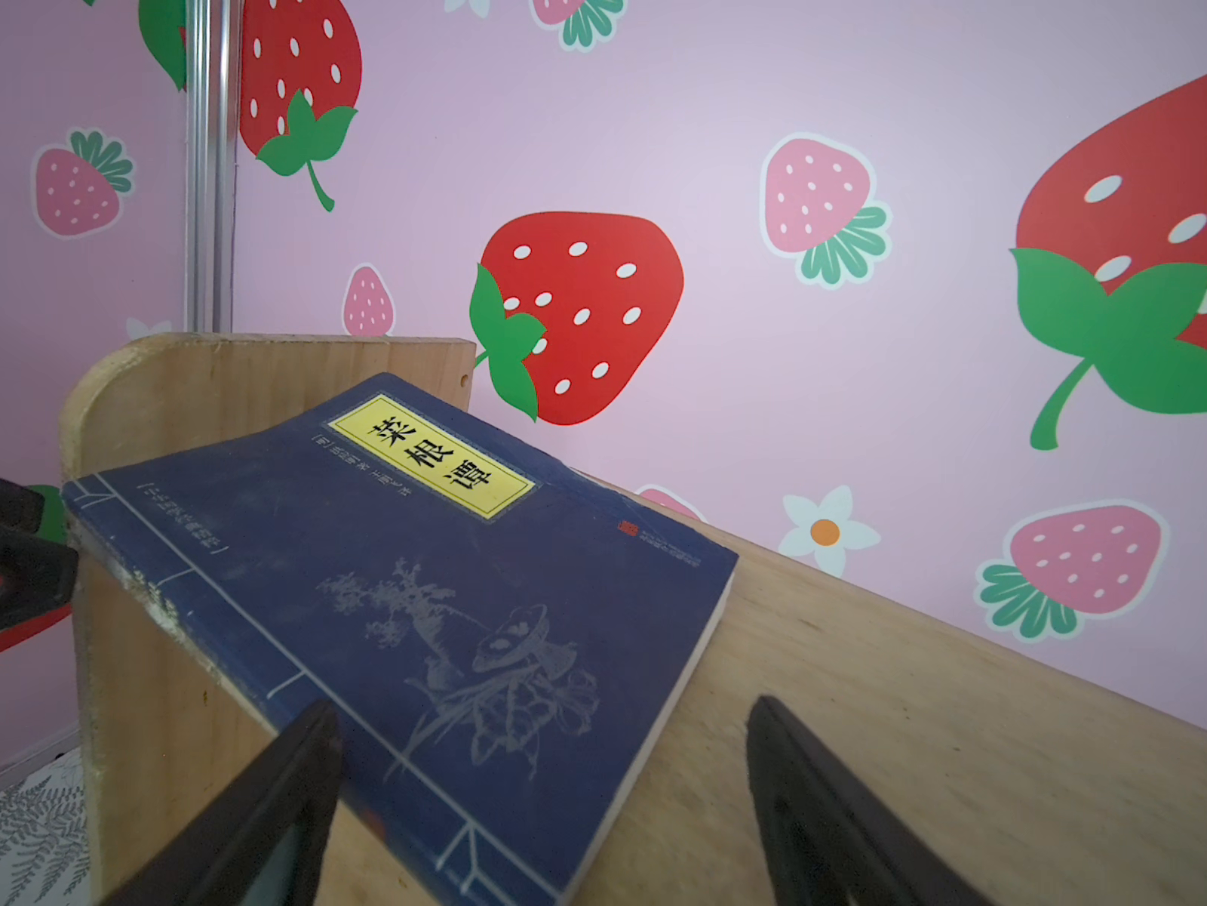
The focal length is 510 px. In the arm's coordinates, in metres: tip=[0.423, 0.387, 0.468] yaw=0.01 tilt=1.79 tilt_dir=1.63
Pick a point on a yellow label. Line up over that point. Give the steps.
Yellow label: at (379, 426)
Where the gripper would land: (522, 805)
Gap right in the picture ≈ -0.073 m
Gap up in the picture ≈ 0.134 m
Picture right, in the arm's axes = (cos(yaw), sin(yaw)) = (cos(0.01), sin(0.01)) = (1.000, 0.010)
Picture up, in the arm's axes = (-sin(yaw), cos(yaw)) = (-0.010, 1.000)
Move = gap right × picture right + gap up × picture up = -0.073 × (1.000, 0.010) + 0.134 × (-0.010, 1.000) = (-0.074, 0.133) m
New position = tip + move = (0.423, 0.387) + (-0.074, 0.133) = (0.349, 0.520) m
Length of the move = √((-0.074)² + 0.133²) = 0.152 m
Lined up already (within 0.02 m)? 0.152 ≥ 0.02, so no
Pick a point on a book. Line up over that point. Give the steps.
Book: at (383, 561)
Where the gripper would land: (522, 805)
Gap right in the picture ≈ -0.046 m
Gap up in the picture ≈ 0.059 m
Picture right, in the arm's axes = (cos(yaw), sin(yaw)) = (cos(0.01), sin(0.01)) = (1.000, 0.010)
Picture up, in the arm's axes = (-sin(yaw), cos(yaw)) = (-0.010, 1.000)
Move = gap right × picture right + gap up × picture up = -0.046 × (1.000, 0.010) + 0.059 × (-0.010, 1.000) = (-0.047, 0.059) m
New position = tip + move = (0.423, 0.387) + (-0.047, 0.059) = (0.376, 0.446) m
Length of the move = √((-0.047)² + 0.059²) = 0.075 m
Lined up already (within 0.02 m)? 0.075 ≥ 0.02, so no
